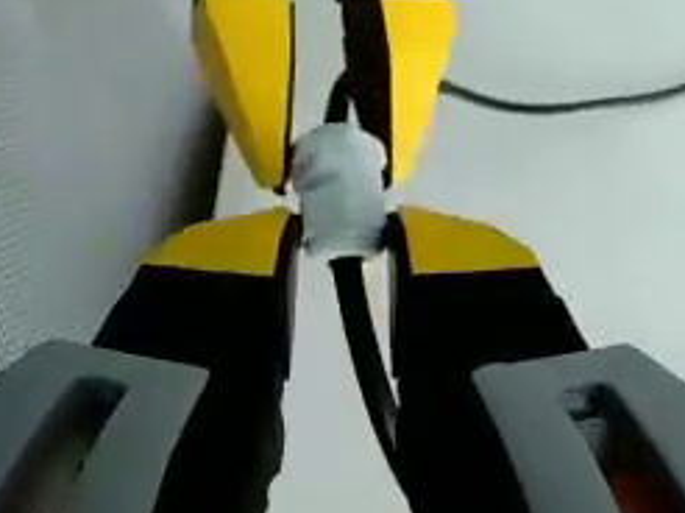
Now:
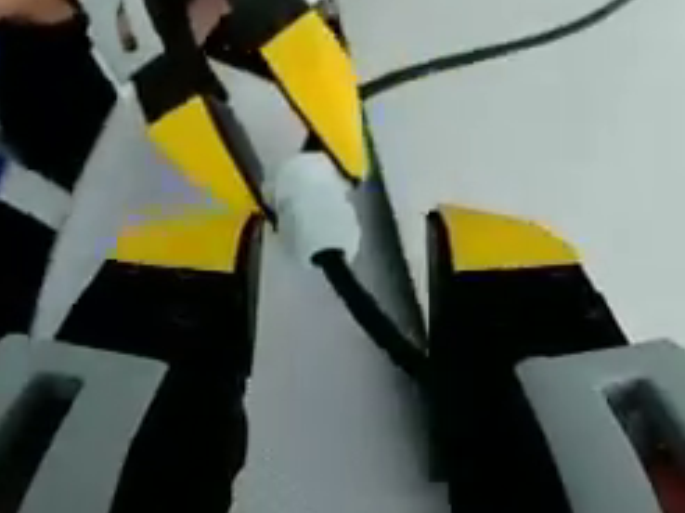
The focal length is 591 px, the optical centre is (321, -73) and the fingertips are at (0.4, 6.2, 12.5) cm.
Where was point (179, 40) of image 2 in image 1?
out of view
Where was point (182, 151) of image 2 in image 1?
[238, 41]
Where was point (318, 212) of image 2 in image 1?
[362, 201]
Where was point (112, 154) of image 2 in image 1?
out of view
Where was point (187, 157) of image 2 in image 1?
[242, 52]
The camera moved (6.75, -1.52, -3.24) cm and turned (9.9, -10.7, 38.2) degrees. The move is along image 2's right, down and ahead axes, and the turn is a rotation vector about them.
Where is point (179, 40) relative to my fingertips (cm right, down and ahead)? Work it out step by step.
Match in image 1: out of view, so can't triangulate
Depth ≈ 19.7 cm
Right of the camera ≈ -4.9 cm
Down from the camera ≈ 3.9 cm
Offset = (right, down, depth) - fingertips = (-4.9, 3.9, 19.7) - (0.4, 6.2, 12.5) = (-5.3, -2.3, 7.2) cm
Is that point where the fingertips would close? no
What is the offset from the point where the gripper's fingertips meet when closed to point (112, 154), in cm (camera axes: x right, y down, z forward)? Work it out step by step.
Match in image 1: out of view, so can't triangulate
Depth ≈ 32.5 cm
Right of the camera ≈ -12.7 cm
Down from the camera ≈ 13.8 cm
Offset = (right, down, depth) - fingertips = (-12.7, 13.8, 32.5) - (0.4, 6.2, 12.5) = (-13.1, 7.6, 20.0) cm
Is that point where the fingertips would close? no
